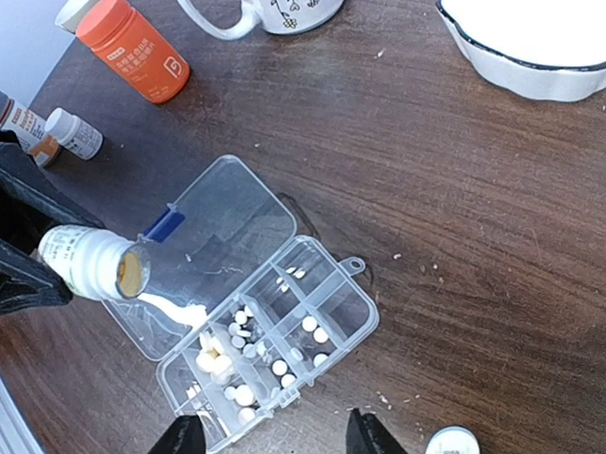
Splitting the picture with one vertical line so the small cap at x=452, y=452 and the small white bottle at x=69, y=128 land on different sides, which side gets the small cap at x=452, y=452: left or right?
right
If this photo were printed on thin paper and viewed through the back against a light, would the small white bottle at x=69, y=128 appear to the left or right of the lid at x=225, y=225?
right
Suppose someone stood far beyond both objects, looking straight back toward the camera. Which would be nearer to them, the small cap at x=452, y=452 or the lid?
the lid
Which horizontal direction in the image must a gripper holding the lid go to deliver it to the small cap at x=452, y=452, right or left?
right
